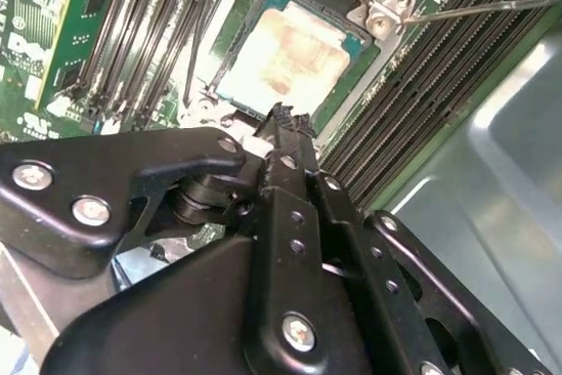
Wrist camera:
Q1. Set the gripper width for the cpu: how wide is it?
A1. 4.4 cm

Q2. What depth does the camera see the cpu at?
A2. 17.2 cm

